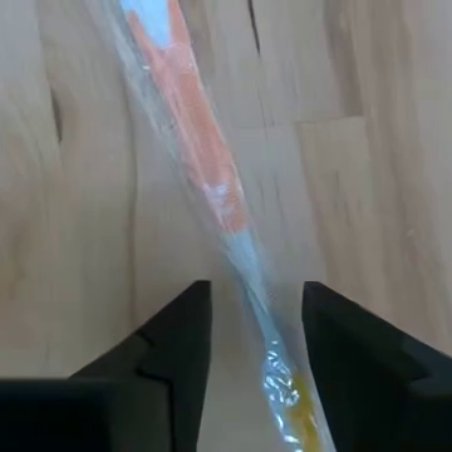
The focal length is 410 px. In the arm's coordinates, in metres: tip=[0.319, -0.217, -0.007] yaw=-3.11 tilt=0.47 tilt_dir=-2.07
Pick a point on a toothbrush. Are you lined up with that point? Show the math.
Toothbrush: pixel (156, 18)
Going straight down, the gripper lands at: (254, 295)
Error right in the picture ≈ -0.028 m
Error up in the picture ≈ 0.073 m
Picture right, in the arm's axes = (cos(yaw), sin(yaw)) = (cos(-3.11), sin(-3.11)) = (-1.000, -0.032)
Picture up, in the arm's axes = (-sin(yaw), cos(yaw)) = (0.032, -1.000)
Move = error right · picture right + error up · picture up = -0.028 · (-1.000, -0.032) + 0.073 · (0.032, -1.000) = (0.030, -0.072) m
Target = tip + move = (0.319, -0.217) + (0.030, -0.072) = (0.349, -0.289) m
Length of the move = √(0.030² + (-0.072)²) = 0.078 m
Lined up (within 0.02 m)? 0.078 ≥ 0.02, so no
